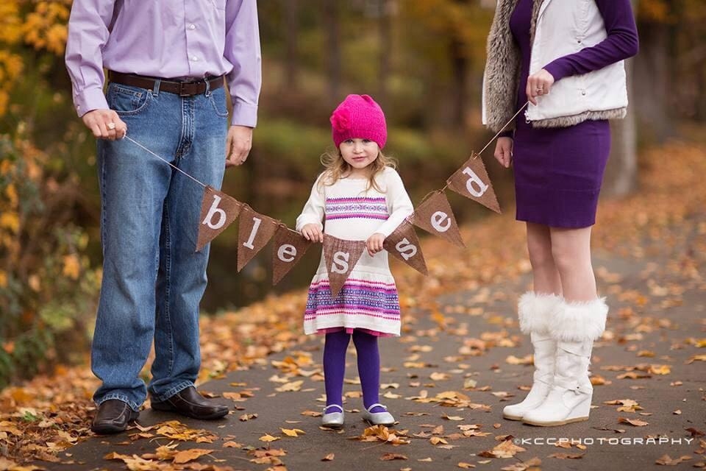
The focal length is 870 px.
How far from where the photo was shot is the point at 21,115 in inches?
319

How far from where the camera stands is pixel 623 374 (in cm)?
534

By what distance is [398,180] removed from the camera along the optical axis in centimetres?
426

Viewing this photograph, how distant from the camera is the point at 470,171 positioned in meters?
4.28

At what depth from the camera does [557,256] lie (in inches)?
167

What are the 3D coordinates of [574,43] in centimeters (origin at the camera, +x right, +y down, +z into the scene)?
(104, -90, 407)

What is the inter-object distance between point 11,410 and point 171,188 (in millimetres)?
2070

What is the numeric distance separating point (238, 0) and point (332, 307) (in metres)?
1.65

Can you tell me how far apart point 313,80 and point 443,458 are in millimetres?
33708

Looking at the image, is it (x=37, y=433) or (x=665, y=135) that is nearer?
(x=37, y=433)

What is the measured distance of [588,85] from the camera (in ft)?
13.4

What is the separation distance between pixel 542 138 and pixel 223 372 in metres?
2.76

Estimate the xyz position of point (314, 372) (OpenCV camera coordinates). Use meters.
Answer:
(-0.25, 0.89, 5.69)

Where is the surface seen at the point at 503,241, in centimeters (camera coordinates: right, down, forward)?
(231, 8, 1333)

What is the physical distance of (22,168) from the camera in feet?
24.0

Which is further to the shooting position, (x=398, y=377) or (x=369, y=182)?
(x=398, y=377)

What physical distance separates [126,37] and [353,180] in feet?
4.19

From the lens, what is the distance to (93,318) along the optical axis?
8.83 meters

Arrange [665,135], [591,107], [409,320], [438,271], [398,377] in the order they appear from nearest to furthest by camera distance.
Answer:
[591,107], [398,377], [409,320], [438,271], [665,135]

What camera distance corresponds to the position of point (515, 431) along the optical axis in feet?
13.6

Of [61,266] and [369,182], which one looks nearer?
[369,182]

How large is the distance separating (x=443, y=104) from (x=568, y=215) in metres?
26.1

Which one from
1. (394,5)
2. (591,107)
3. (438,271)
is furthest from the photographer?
(394,5)
